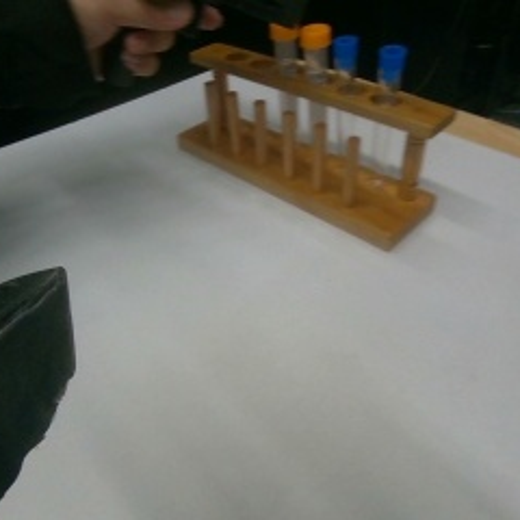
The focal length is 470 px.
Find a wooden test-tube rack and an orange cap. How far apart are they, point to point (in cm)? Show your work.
Wooden test-tube rack: at (375, 204), depth ≈ 36.2 cm
Orange cap: at (315, 33), depth ≈ 33.4 cm
Offset in the image plane ≈ 12.9 cm
Depth offset = 36.2 - 33.4 = 2.8 cm
Distance = √(offset in the image plane² + depth offset²) = √(12.9² + 2.8²) = 13.2 cm
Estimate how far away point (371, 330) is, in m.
0.290
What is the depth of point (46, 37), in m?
0.316
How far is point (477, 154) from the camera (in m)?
0.436
